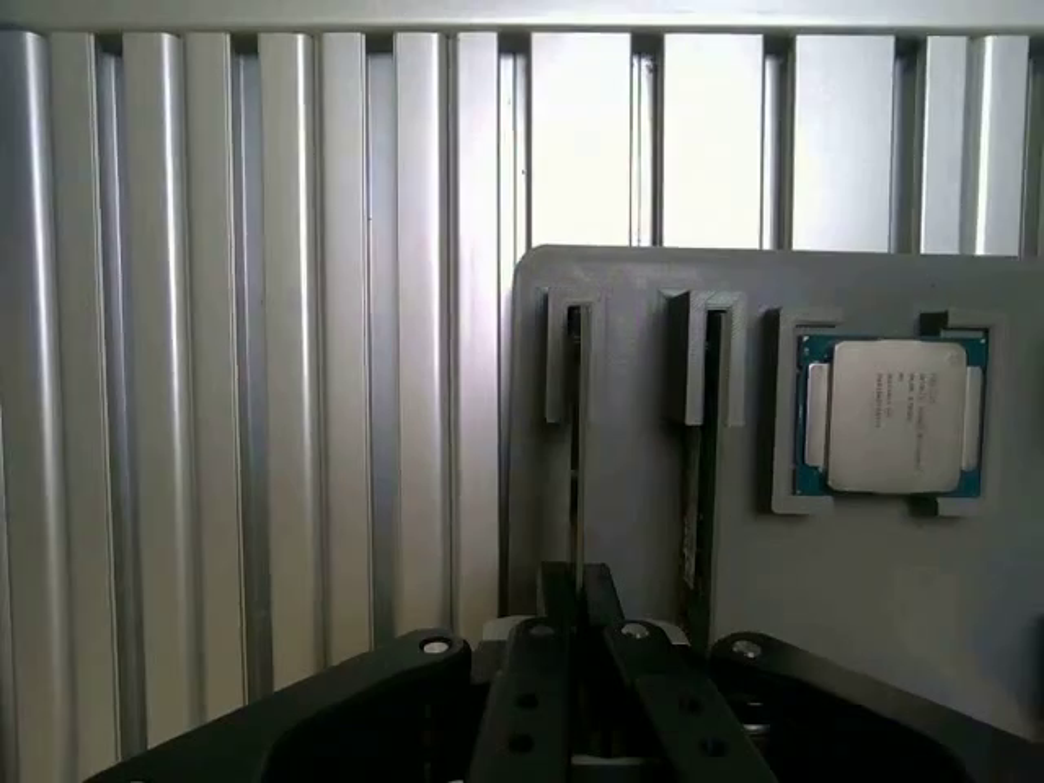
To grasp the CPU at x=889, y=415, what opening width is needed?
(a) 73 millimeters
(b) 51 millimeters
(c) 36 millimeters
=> b
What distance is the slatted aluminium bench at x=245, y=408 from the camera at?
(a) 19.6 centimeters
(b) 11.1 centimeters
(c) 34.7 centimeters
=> a
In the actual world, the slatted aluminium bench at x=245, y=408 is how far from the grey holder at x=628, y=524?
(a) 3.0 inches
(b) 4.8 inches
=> b
